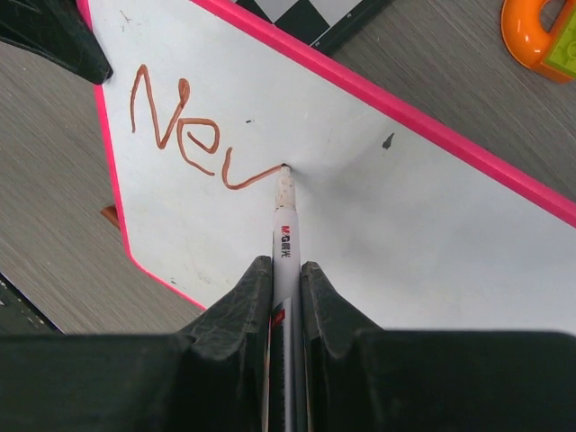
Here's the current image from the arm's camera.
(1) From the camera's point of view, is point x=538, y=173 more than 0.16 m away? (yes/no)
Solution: yes
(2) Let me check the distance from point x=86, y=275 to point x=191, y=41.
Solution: 0.333 m
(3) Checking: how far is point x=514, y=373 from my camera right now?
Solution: 0.032 m
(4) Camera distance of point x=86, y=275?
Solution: 0.407 m
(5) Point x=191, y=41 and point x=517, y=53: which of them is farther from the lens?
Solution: point x=517, y=53
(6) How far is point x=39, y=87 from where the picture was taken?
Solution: 0.386 m
